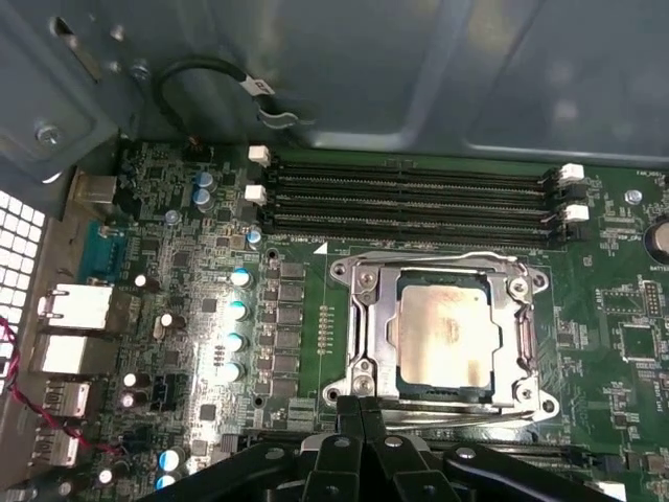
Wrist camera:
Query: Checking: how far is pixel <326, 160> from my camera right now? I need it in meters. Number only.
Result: 0.210
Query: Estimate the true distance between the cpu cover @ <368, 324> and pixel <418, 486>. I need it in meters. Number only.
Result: 0.100
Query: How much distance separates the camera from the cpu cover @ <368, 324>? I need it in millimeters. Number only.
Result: 185
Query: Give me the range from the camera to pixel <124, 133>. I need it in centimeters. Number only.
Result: 20.9
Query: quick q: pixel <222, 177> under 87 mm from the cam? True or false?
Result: False.
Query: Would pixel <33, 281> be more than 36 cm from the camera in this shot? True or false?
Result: False.
